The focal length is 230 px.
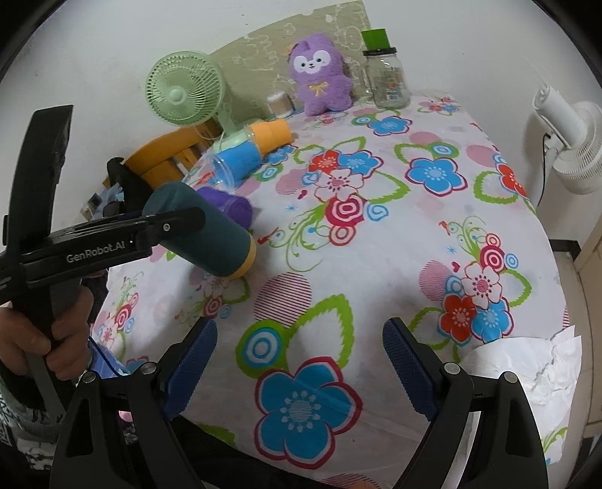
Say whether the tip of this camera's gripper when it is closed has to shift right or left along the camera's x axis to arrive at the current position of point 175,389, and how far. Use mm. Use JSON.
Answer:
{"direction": "left", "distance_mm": 45}

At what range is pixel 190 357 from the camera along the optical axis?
0.081 m

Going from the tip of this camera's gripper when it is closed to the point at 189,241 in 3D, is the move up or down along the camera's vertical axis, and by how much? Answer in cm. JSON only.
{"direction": "up", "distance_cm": 4.9}

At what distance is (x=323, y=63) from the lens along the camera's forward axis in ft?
1.283

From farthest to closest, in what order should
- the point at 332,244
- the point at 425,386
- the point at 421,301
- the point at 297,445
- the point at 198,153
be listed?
1. the point at 198,153
2. the point at 332,244
3. the point at 421,301
4. the point at 297,445
5. the point at 425,386

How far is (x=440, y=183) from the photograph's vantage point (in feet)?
0.752

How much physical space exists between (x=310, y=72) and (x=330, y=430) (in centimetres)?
61.9

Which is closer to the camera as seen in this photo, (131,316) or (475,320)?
(475,320)

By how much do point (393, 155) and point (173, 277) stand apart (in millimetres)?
368

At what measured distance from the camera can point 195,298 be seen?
261mm

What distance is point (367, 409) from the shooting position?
13.2cm

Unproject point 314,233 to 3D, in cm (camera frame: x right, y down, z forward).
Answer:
(1.7, -2.6, 25.2)

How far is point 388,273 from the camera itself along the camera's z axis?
192 millimetres

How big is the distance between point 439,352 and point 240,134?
2.079 feet

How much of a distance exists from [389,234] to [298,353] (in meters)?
0.140

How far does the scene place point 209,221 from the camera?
0.590 ft

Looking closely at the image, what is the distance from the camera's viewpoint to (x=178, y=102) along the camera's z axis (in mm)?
404

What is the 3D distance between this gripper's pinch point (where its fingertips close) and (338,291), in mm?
79

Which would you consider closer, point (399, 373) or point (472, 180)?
point (399, 373)

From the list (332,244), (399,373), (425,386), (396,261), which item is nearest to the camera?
(425,386)

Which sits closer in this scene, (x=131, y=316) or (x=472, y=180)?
(x=472, y=180)

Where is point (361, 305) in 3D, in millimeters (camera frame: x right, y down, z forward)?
(51, 40, 184)

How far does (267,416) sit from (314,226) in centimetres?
19.9

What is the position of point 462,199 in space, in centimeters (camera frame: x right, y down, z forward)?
(18.2, -6.5, 20.4)

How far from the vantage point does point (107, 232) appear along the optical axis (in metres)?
0.087

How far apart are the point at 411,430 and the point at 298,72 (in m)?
0.648

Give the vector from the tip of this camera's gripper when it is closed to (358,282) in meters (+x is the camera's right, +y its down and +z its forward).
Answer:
(0.050, -0.015, 0.069)
